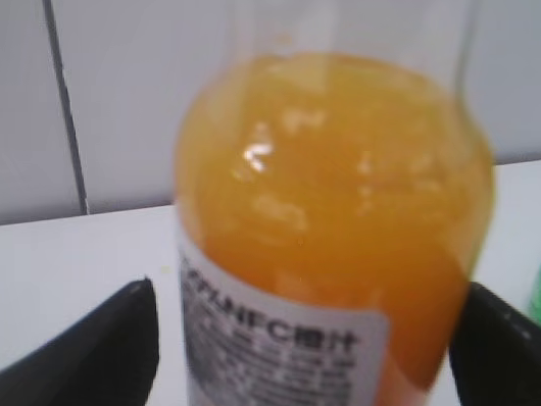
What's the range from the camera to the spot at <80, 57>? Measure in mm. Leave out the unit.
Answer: 227
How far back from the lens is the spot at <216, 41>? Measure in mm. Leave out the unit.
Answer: 240
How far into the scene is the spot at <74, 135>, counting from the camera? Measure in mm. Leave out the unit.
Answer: 252
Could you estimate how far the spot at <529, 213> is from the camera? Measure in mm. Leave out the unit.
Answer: 288
